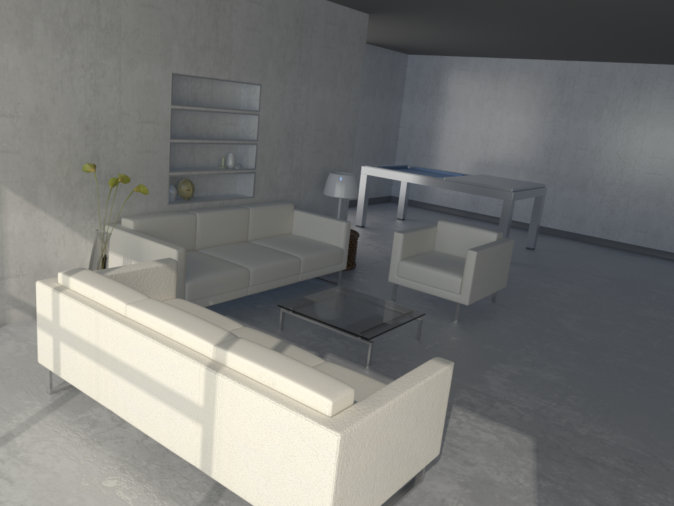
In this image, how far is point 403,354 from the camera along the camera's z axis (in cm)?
391

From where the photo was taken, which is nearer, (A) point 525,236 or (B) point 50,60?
(B) point 50,60

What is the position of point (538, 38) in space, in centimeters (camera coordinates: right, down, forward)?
(223, -237, 646)

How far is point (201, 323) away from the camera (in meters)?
2.37

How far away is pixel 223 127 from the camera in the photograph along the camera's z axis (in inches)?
200

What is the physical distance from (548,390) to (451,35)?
4.81m

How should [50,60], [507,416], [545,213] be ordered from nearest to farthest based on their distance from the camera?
[507,416]
[50,60]
[545,213]

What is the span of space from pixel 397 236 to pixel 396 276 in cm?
34

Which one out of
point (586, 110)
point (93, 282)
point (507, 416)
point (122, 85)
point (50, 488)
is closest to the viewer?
point (50, 488)

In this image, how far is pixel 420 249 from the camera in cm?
515

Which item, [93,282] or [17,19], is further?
[17,19]

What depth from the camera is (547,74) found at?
8.46 m

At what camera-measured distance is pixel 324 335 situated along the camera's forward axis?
4.10m

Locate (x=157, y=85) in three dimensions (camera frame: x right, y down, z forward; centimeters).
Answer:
(-130, -121, 423)

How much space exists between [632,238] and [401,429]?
7.13 m

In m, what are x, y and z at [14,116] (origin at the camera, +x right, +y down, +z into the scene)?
(-1.93, -0.82, 3.50)

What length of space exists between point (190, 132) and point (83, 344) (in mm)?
2578

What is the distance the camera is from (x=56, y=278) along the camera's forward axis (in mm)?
2921

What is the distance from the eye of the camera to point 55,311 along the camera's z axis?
278cm

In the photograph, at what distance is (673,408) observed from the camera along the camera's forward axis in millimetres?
3540

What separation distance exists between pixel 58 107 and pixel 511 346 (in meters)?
3.48

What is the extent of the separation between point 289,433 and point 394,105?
27.9ft
